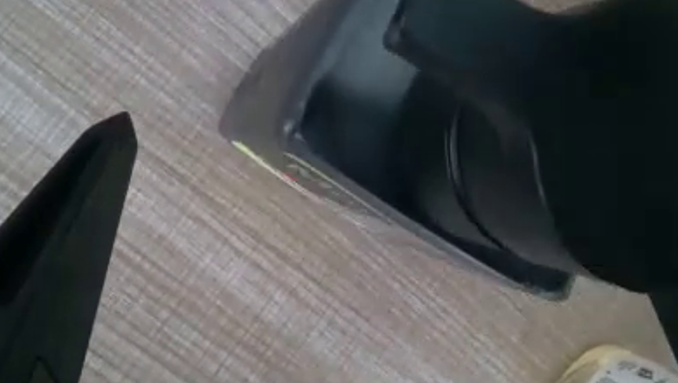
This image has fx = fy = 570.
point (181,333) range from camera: 0.179 m
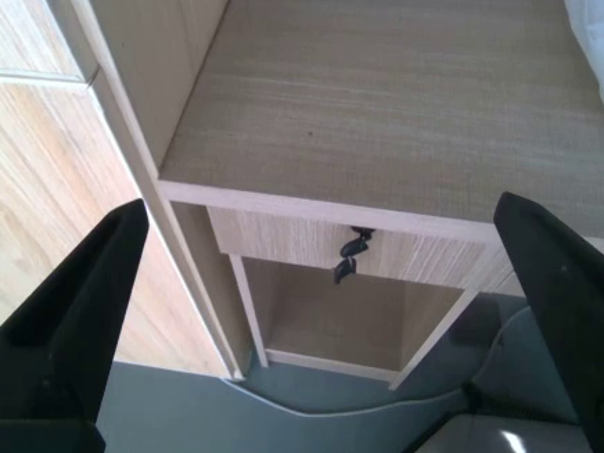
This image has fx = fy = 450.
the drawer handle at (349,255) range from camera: 0.387 m
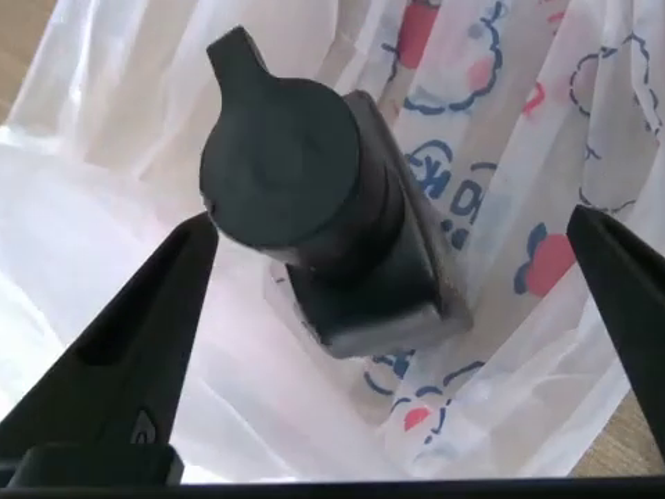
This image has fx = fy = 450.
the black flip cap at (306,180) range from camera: 0.074 m
